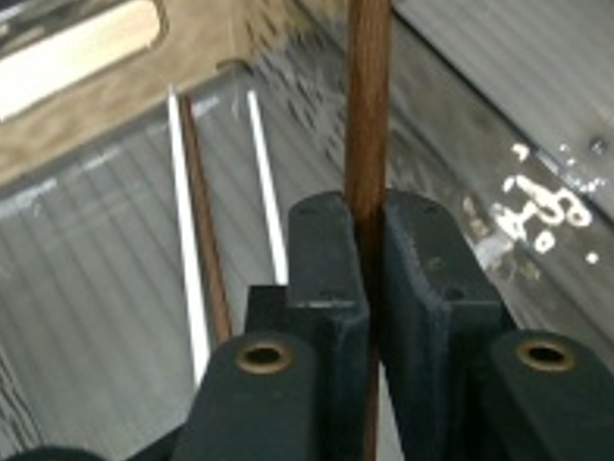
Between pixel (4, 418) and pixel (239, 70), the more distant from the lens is pixel (239, 70).
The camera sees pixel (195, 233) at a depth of 0.277 m.
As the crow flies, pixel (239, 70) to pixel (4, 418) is 0.178 m.
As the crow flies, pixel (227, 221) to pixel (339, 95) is 0.071 m.
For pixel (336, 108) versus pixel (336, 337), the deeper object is pixel (336, 108).
